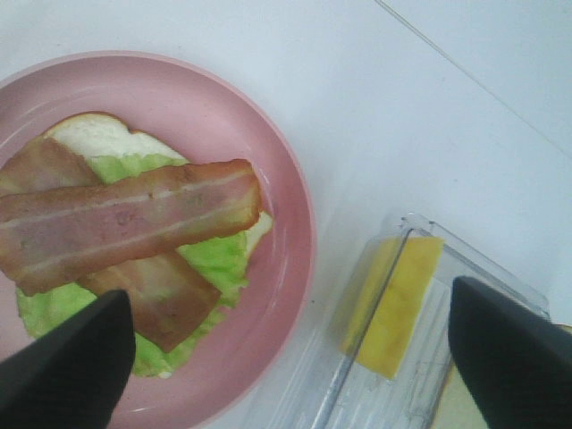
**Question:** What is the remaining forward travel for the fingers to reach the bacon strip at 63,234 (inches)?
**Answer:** 3.9 in

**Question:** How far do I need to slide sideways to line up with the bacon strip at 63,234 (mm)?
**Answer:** 107 mm to the left

